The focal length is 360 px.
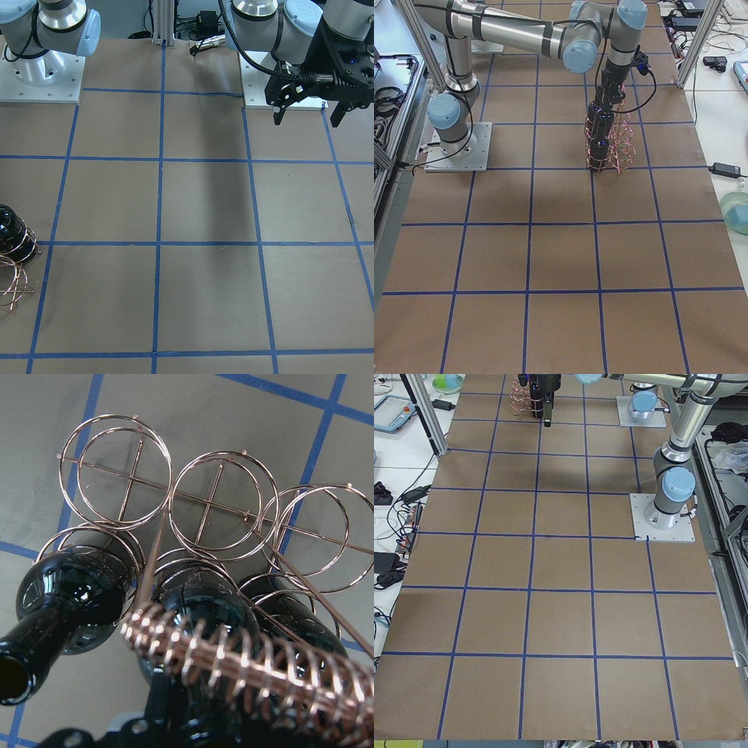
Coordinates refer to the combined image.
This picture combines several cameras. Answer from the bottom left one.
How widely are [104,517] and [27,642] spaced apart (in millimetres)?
215

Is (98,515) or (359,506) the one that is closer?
(98,515)

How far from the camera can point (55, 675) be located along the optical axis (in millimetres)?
429

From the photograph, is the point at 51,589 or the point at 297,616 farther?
the point at 297,616

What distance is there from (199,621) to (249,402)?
0.278 meters

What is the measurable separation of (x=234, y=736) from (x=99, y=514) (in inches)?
11.67

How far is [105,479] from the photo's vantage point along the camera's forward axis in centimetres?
38.3

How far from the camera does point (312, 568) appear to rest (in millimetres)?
408

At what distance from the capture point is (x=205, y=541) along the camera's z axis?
0.397 metres

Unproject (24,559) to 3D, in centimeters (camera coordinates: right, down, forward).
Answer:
(-18.2, -0.2, 39.9)

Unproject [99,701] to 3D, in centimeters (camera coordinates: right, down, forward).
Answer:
(-10.7, 17.1, 43.7)

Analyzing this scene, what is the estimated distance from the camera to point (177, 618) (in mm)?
185

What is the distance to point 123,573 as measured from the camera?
0.271 metres

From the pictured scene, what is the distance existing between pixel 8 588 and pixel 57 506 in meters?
0.112

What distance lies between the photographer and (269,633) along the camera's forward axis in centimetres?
26.6

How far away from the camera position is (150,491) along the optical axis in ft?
1.265

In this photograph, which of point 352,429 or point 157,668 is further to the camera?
point 352,429

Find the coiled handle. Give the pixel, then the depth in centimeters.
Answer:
[252, 662], 10.4 centimeters
